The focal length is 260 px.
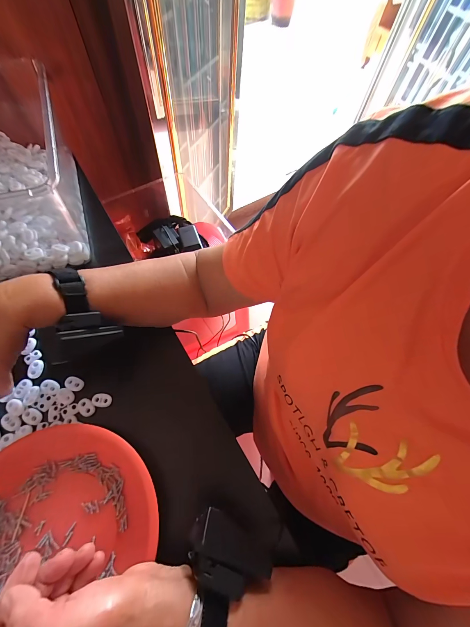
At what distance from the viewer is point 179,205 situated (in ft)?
2.711

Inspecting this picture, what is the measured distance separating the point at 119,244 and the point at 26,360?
210mm

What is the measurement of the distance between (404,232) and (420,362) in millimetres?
87

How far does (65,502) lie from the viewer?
10.58 inches

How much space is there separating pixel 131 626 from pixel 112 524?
4.47 inches

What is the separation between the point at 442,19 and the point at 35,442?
1.788 metres

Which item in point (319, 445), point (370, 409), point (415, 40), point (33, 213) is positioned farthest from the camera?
point (415, 40)

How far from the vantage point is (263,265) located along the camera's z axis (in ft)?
0.880

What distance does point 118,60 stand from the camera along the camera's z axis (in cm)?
54.0

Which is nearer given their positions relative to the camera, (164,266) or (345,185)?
(345,185)

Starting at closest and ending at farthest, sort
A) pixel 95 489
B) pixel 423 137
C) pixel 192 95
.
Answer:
1. pixel 423 137
2. pixel 95 489
3. pixel 192 95

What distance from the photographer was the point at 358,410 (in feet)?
0.675

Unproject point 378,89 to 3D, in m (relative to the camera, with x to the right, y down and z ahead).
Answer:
(0.722, -1.129, 1.310)

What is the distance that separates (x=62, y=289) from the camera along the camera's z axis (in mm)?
262

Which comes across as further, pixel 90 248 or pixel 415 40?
pixel 415 40

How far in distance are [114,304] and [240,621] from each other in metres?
0.292

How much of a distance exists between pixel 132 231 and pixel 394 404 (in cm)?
74.0

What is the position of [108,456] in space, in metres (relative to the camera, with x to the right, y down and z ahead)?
(-0.137, 0.155, 0.281)

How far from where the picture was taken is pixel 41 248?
14.58 inches

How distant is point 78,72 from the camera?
516 mm

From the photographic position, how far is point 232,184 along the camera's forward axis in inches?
55.26

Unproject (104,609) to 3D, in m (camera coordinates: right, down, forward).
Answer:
(-0.084, 0.189, 0.167)

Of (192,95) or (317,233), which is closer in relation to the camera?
(317,233)
